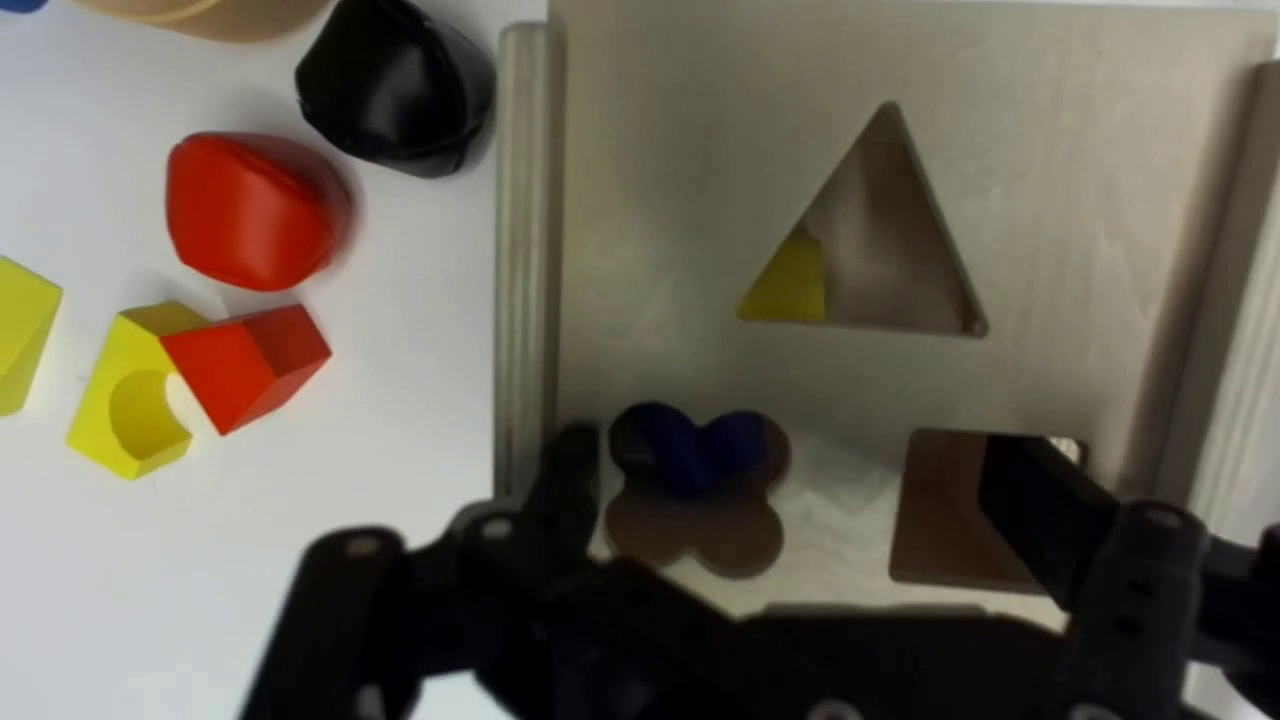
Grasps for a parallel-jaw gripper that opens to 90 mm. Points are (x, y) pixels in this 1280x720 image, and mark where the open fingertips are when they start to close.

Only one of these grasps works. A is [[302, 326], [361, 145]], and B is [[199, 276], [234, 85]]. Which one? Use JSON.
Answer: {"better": "B", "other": "blocked"}

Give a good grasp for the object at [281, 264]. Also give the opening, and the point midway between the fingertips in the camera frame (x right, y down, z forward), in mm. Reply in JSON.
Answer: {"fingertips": [[176, 129], [374, 284]], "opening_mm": 87, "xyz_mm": [-135, -56, 268]}

